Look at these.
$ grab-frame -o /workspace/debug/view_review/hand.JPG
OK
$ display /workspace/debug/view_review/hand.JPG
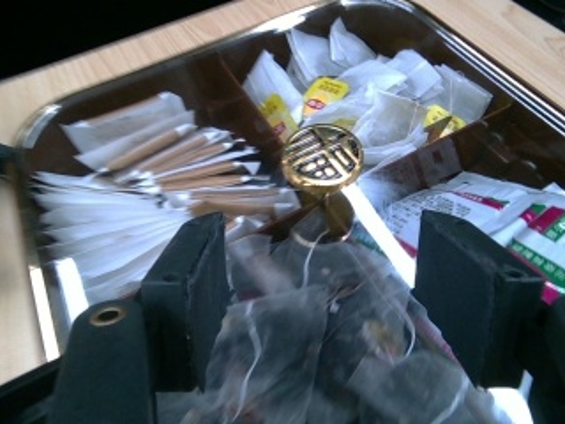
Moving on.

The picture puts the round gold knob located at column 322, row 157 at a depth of one hundred fifty-six millimetres.
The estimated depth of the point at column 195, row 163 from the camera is two hundred fifteen millimetres.
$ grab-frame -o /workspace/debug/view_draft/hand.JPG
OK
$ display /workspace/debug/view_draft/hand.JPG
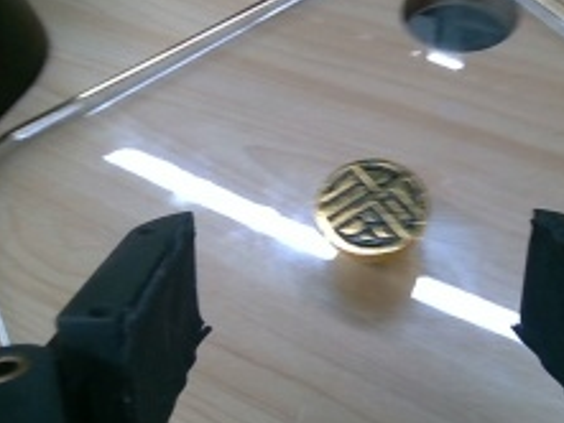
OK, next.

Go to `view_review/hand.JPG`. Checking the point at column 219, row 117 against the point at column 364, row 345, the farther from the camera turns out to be the point at column 219, row 117.
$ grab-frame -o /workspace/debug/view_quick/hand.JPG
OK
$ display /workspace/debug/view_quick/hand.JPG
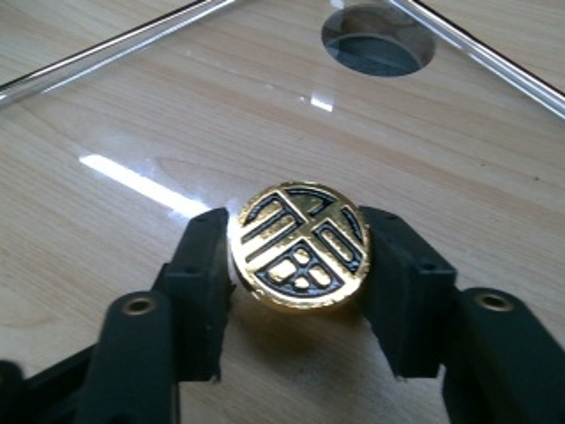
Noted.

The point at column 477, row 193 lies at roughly one hundred thirty-five millimetres from the camera.
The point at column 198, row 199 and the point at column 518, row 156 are one hundred sixteen millimetres apart.
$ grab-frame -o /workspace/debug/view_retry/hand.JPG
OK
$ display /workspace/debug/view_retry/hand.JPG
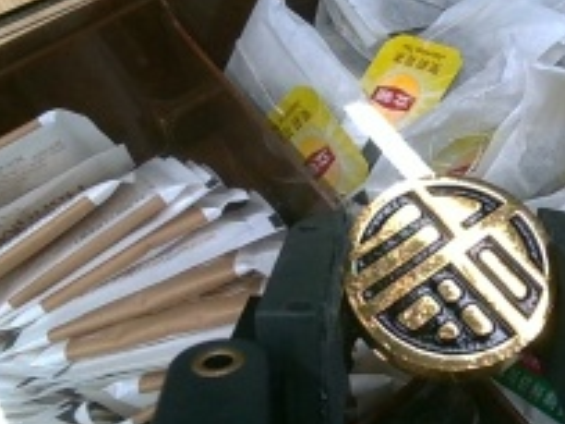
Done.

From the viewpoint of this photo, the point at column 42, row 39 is one hundred sixty-eight millimetres away.
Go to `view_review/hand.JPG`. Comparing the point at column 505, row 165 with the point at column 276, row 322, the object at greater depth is the point at column 505, row 165.
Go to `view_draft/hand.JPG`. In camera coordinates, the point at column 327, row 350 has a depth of one hundred seventy millimetres.
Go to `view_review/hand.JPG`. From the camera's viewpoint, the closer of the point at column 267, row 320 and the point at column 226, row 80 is the point at column 267, row 320.
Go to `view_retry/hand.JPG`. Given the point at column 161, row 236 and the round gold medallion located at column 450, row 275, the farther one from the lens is the point at column 161, row 236.
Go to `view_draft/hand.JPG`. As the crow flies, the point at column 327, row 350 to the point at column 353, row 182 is fifty-two millimetres.
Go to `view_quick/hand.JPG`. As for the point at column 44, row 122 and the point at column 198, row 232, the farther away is the point at column 44, row 122.
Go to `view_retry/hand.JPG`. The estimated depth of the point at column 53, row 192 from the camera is one hundred sixty-three millimetres.
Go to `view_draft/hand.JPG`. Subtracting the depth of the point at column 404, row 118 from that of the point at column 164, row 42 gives forty-four millimetres.
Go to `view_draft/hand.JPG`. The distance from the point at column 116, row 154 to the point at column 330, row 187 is one hundred one millimetres.
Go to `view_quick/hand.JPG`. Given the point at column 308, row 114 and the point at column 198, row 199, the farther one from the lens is the point at column 308, row 114.
